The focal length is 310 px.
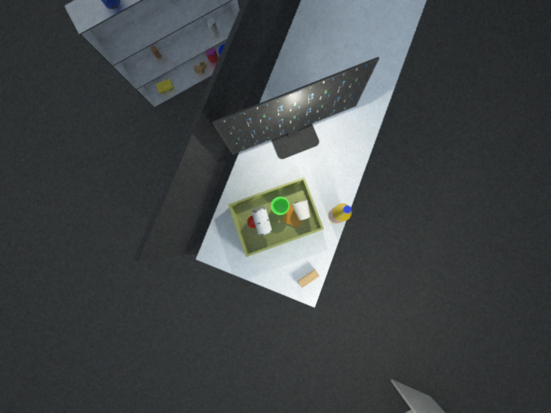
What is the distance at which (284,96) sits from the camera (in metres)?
1.072

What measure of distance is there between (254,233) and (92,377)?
1792 mm

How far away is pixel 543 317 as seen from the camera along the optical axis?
84.32 inches

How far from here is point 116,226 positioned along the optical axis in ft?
7.723

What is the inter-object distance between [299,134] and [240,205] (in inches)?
17.94

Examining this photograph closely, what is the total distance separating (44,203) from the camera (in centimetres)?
240.1

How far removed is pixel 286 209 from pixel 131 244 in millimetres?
1440

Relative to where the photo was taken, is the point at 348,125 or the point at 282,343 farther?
the point at 282,343

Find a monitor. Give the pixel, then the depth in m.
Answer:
[295, 113], 1.252 m

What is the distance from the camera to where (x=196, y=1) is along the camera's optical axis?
1889 mm

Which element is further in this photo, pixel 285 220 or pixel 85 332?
pixel 85 332

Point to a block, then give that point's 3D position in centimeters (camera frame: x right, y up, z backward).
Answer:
(308,278), at (15.4, -33.3, -143.8)

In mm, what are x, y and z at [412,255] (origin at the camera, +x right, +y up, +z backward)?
(985, -348, -2230)

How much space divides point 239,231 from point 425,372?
1.724 meters

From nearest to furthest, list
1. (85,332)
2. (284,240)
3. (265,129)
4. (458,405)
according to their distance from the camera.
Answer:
1. (265,129)
2. (284,240)
3. (458,405)
4. (85,332)

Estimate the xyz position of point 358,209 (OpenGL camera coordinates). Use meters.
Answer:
(0.610, -0.023, -2.285)

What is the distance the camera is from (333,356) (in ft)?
7.140

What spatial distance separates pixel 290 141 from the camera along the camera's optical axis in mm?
1542

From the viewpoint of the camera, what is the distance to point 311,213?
150.4 centimetres

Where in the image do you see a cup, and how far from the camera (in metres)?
(279, 206), 1.511 metres
